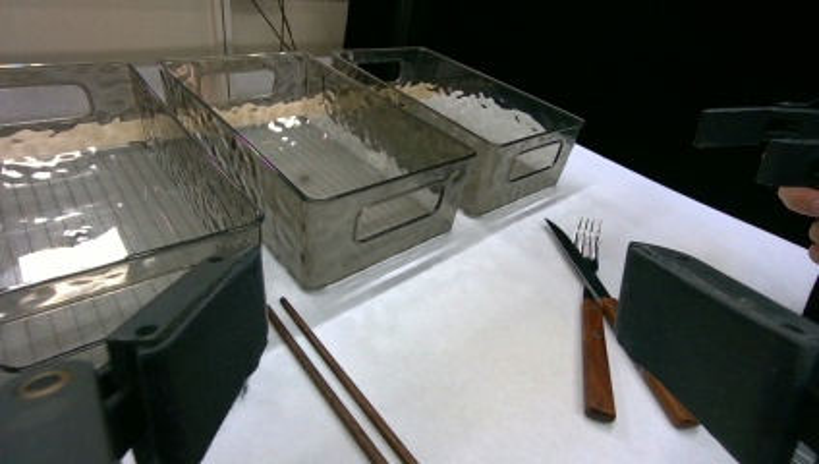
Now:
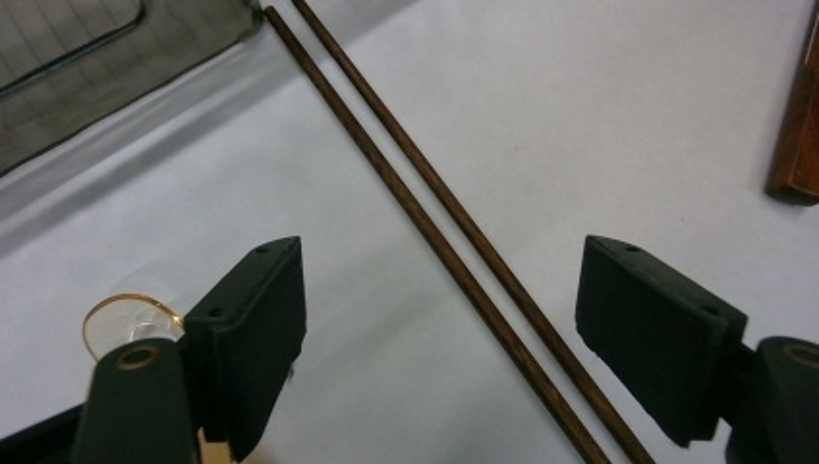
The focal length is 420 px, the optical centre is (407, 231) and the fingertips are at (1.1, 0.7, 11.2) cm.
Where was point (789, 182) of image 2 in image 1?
[593, 405]
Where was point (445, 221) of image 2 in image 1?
[378, 439]
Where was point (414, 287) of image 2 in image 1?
out of view
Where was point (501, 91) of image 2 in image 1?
[411, 355]
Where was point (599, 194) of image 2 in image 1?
[481, 419]
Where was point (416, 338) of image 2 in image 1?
out of view
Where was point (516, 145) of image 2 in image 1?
[424, 388]
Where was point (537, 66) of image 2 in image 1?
[433, 341]
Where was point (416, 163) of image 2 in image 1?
[357, 399]
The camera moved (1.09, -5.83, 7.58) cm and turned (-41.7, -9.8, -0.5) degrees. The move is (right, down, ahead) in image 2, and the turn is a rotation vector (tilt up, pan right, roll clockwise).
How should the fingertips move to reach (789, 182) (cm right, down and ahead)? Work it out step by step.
Same point in image 1: (593, 405)
Lens distortion: small
Without the rotation = (593, 405) rotated by (41.7, 9.8, 0.5) degrees = (682, 87)
Parallax in x = 682 - 789 = -107 px
Pixels from centre = 682 - 407 = 275 px
Depth = (focal length * move right - pixels from centre * move ahead) / parallax = (420 * 1.09 - 275 * 7.58) / (-107) = (457.8 - 2084.5) / (-107) = -1626.7 / (-107) = 15.2 cm
Right of the camera ~ 14.0 cm
Down from the camera ~ -1.8 cm
From the fingertips = (right, down, depth) - fingertips = (14.0, -1.8, 15.2) - (1.1, 0.7, 11.2) = (12.9, -2.5, 4.0) cm
Between the fingers? no
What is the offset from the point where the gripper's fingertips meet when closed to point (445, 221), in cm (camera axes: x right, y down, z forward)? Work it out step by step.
Same point in image 1: (378, 439)
Lens distortion: small
Without the rotation = (378, 439) rotated by (41.7, 9.8, 0.5) degrees = (452, 115)
Parallax in y = 115 - 221 = -106 px
Pixels from centre = 115 - 231 = -116 px
Depth = (focal length * move down - pixels from centre * move ahead) / parallax = (420 * (-5.83) - (-116) * 7.58) / (-106) = (-2448.6 - (-879.28)) / (-106) = -1569.32 / (-106) = 14.8 cm
Right of the camera = (x - centre x) * depth / focal length = (445 - 407) * 14.8 / 420 = 1.3 cm
Down from the camera = (y - centre y) * depth / focal length = (221 - 231) * 14.8 / 420 = -0.4 cm
From the fingertips = (right, down, depth) - fingertips = (1.3, -0.4, 14.8) - (1.1, 0.7, 11.2) = (0.2, -1.1, 3.6) cm
Between the fingers? no
